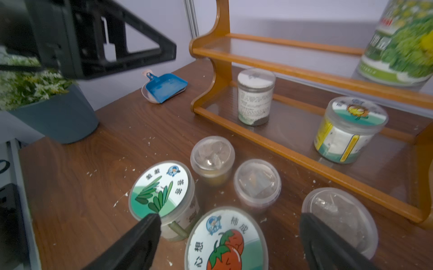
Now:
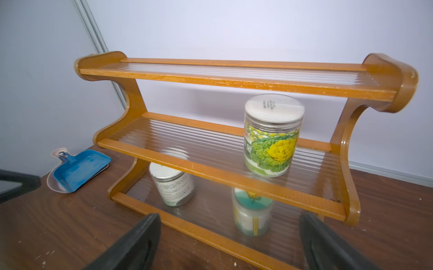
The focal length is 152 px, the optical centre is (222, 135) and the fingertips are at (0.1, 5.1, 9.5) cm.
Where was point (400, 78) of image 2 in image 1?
out of view
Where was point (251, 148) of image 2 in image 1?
[391, 40]
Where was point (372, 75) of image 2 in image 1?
out of view
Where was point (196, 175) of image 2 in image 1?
[301, 77]
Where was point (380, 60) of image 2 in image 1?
out of view
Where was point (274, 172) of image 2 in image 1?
[411, 77]
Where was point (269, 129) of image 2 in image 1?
out of view
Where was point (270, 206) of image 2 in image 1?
[380, 126]
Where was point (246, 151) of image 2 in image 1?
[373, 51]
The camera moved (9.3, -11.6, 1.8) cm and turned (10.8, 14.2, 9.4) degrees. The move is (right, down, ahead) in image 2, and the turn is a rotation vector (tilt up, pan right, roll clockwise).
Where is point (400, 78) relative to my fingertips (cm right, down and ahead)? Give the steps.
Same point in image 1: out of view, so can't triangulate
Depth ≈ 14.0 cm
Right of the camera ≈ 16.5 cm
Down from the camera ≈ -5.0 cm
Offset = (right, down, depth) - fingertips = (16.5, -5.0, 14.0) - (0.1, 5.1, 9.5) = (16.4, -10.1, 4.5) cm
Between the fingers? no
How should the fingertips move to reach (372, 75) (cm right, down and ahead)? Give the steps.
Same point in image 1: out of view, so can't triangulate
Depth ≈ 18.7 cm
Right of the camera ≈ 18.4 cm
Down from the camera ≈ -7.0 cm
Offset = (right, down, depth) - fingertips = (18.4, -7.0, 18.7) - (0.1, 5.1, 9.5) = (18.3, -12.1, 9.2) cm
Between the fingers? no
